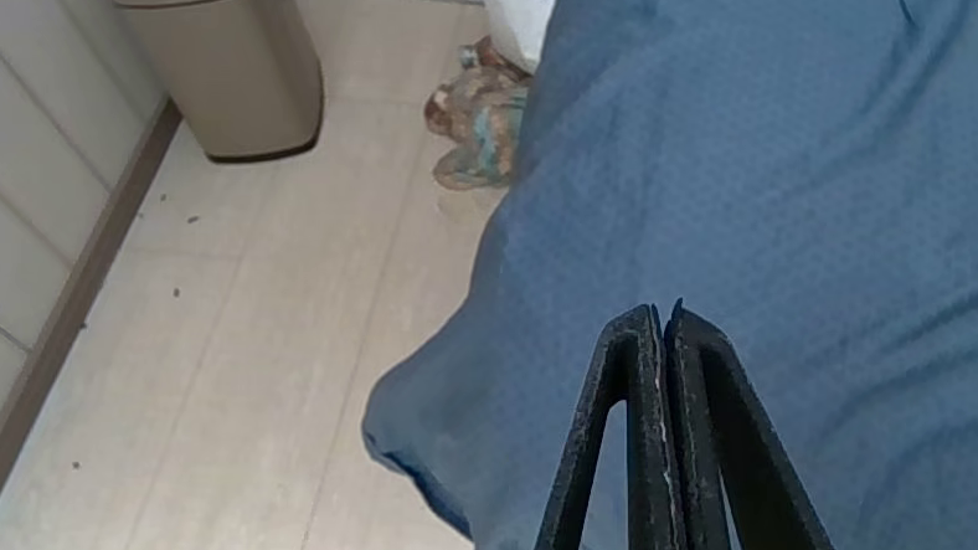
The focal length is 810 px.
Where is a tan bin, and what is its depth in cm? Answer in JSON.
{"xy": [216, 19], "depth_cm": 110.3}
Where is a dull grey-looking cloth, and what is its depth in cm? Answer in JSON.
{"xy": [955, 137], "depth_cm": 41.1}
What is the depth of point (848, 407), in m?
0.357
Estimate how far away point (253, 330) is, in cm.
122.5
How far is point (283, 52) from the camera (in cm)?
119.7
